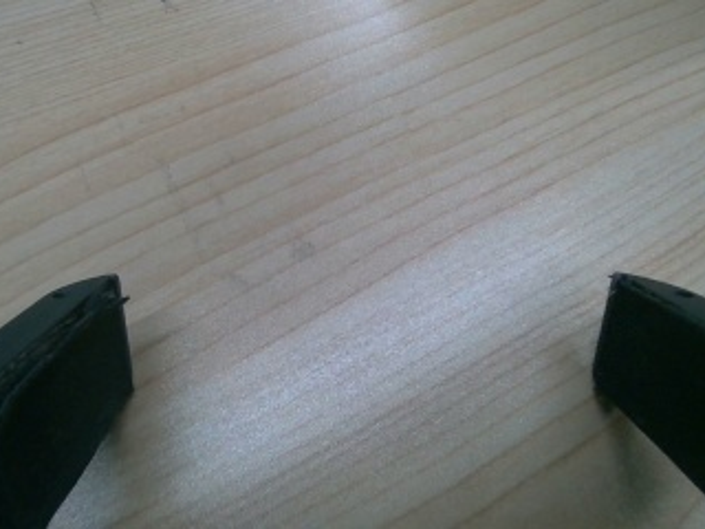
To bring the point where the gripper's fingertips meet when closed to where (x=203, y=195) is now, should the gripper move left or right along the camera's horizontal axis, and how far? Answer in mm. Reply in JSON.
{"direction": "left", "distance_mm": 36}

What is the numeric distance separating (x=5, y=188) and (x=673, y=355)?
0.465 feet

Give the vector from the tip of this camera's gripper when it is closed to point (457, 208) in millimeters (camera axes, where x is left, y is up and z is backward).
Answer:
(-25, 21, -3)

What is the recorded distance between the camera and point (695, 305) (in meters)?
0.075

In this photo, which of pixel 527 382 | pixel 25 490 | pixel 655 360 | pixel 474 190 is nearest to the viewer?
pixel 25 490

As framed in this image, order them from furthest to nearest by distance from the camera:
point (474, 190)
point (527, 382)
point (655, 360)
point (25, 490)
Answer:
point (474, 190) > point (527, 382) > point (655, 360) > point (25, 490)

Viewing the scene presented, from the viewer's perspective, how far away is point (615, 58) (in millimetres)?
143

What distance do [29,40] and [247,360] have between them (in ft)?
0.391

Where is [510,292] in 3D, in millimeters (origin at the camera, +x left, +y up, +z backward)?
(-34, -6, -108)

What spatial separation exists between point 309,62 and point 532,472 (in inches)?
4.52

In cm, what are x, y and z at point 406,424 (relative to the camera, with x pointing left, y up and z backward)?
(-1.0, -3.1, -9.4)

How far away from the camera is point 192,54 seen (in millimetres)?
134

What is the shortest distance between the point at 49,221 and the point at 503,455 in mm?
111

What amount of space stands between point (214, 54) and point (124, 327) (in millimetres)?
91

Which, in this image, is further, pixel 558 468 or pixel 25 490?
pixel 558 468

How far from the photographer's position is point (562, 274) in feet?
0.363

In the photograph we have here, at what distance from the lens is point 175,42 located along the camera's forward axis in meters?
0.136

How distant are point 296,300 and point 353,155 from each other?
4.2cm

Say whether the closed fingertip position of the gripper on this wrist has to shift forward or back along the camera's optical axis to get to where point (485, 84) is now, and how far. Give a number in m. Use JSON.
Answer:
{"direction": "forward", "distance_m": 0.021}

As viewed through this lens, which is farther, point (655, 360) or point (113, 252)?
point (113, 252)

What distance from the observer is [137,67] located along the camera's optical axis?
0.429 feet

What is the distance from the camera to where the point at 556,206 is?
4.67 inches

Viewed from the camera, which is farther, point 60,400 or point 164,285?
point 164,285

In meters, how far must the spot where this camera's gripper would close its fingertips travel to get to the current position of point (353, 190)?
0.026

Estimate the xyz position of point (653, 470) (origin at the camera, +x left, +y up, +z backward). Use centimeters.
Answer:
(-5.5, -3.8, -9.3)

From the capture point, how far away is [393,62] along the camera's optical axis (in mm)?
137

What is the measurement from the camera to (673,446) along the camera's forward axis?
76 millimetres
